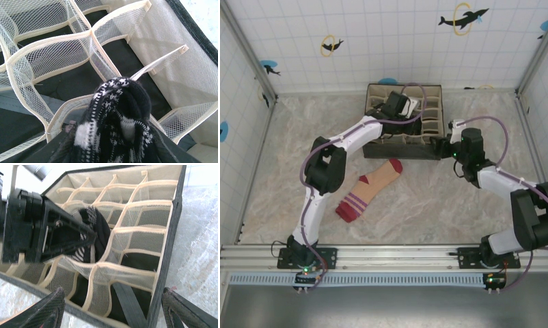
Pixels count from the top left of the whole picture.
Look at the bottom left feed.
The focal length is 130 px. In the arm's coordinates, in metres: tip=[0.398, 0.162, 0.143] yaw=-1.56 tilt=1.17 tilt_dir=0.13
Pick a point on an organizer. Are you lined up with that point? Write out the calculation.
Organizer: at (170, 233)
Going straight down, the gripper lands at: (137, 326)
Gap right in the image ≈ 0.062 m
Gap up in the image ≈ 0.080 m
Image right, in the arm's axes = (cos(yaw), sin(yaw)) = (cos(-1.56), sin(-1.56)) = (0.011, -1.000)
Image up, in the arm's axes = (-sin(yaw), cos(yaw)) = (1.000, 0.011)
Move = gap right * image right + gap up * image up = 0.062 * (0.011, -1.000) + 0.080 * (1.000, 0.011) = (0.081, -0.061) m
Goal = tip + move = (0.398, 0.162) + (0.081, -0.061) = (0.479, 0.101) m
Length of the move = sqrt(0.081^2 + (-0.061)^2) = 0.101 m
Lined up (within 0.02 m)? 0.101 >= 0.02, so no
